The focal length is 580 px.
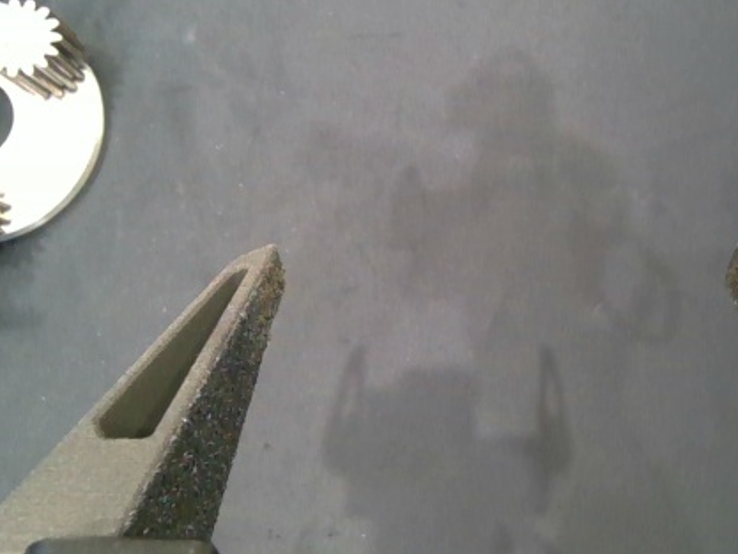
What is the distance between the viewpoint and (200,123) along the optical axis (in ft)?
1.138

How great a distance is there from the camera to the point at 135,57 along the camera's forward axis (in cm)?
35.6

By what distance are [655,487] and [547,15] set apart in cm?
28.3

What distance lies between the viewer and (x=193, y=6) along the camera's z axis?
1.174 ft

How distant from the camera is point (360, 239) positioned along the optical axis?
329mm

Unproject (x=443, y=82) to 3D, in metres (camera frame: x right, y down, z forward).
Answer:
(0.045, -0.115, 0.338)

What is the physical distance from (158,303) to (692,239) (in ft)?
1.000

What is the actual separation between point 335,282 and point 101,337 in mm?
129

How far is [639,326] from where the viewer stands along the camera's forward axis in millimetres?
307

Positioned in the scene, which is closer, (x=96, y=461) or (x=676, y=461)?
(x=96, y=461)

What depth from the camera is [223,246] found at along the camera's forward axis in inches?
13.18

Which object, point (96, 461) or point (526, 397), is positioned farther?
point (526, 397)

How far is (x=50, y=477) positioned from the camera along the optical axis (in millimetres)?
75

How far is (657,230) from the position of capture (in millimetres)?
314

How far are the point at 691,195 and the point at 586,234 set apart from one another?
0.223 feet

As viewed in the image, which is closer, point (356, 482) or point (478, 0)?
point (356, 482)

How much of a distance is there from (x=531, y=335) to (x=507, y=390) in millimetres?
34

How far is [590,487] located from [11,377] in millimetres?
318

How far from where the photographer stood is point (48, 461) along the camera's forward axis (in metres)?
0.078

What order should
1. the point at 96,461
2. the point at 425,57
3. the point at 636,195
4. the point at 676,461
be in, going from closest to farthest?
the point at 96,461, the point at 676,461, the point at 636,195, the point at 425,57

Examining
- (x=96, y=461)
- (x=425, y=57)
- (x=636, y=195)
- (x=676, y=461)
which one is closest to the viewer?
(x=96, y=461)

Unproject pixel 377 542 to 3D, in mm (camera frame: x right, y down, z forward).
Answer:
(5, 141, 304)

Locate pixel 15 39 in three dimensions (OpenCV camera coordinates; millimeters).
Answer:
(-180, -122, 327)
